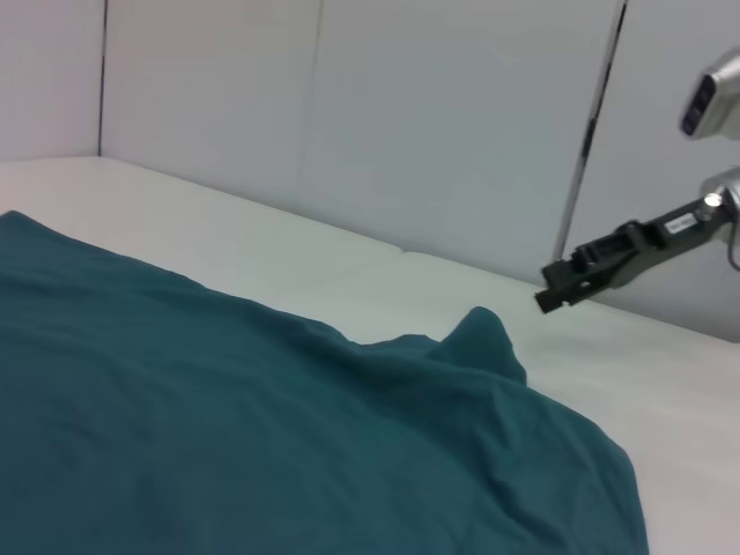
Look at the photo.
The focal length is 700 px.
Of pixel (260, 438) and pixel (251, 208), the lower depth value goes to pixel (260, 438).
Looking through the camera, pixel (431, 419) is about 18.4 inches away.
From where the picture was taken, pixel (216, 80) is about 41.5 inches away.
